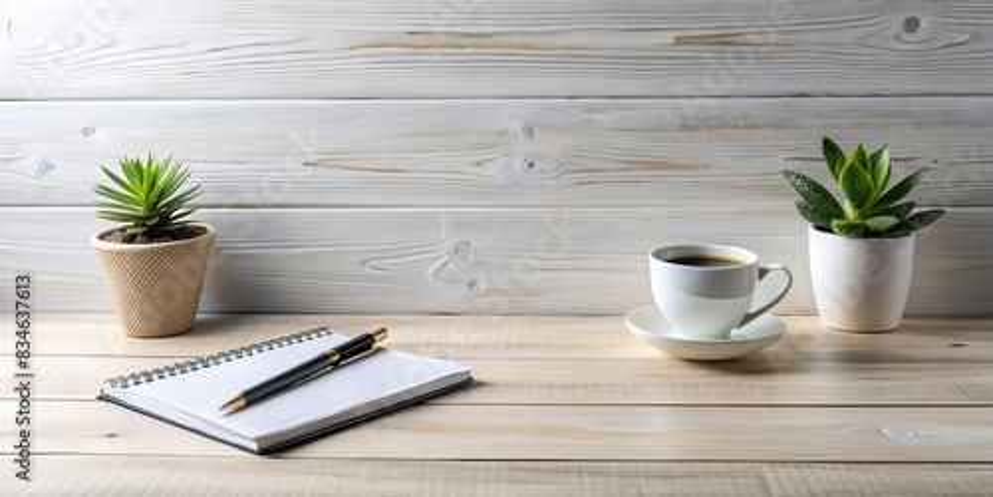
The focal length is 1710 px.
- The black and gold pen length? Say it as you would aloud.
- fifteen centimetres
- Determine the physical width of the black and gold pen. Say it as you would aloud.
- one centimetre
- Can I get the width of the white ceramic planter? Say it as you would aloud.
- nine centimetres
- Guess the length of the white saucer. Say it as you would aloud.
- thirteen centimetres
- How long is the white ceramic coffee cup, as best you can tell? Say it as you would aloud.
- eleven centimetres
